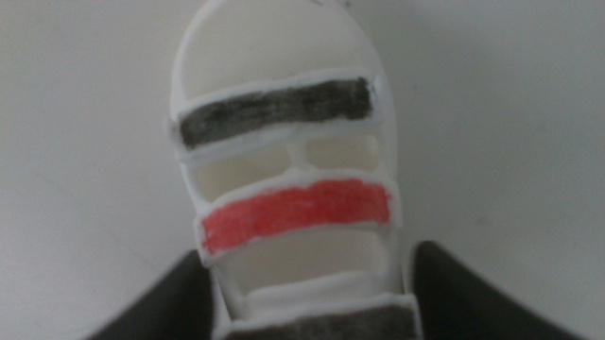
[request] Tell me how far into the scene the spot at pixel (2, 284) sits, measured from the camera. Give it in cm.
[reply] 13.7
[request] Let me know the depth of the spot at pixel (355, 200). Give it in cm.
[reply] 8.0
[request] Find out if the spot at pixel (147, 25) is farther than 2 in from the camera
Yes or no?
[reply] yes
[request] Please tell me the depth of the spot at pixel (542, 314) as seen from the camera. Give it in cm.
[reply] 14.9
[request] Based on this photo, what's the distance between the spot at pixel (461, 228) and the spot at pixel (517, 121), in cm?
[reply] 3.7
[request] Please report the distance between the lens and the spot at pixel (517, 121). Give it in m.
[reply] 0.132
